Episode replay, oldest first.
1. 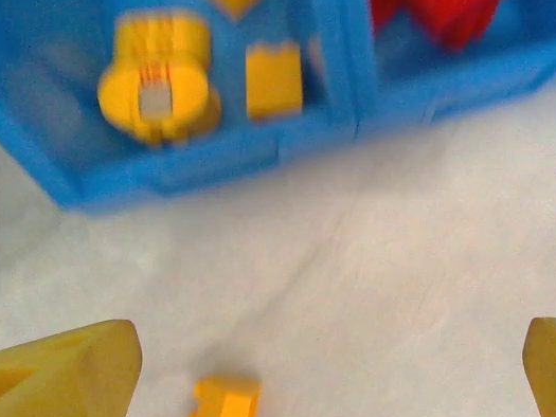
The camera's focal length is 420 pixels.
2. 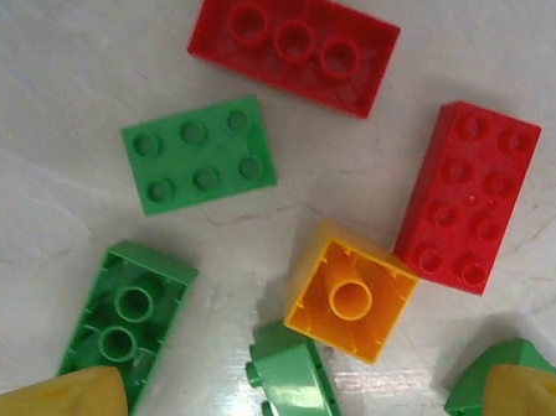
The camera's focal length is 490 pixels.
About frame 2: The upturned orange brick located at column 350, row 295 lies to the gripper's right.
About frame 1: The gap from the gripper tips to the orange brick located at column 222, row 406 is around 13.9 cm.
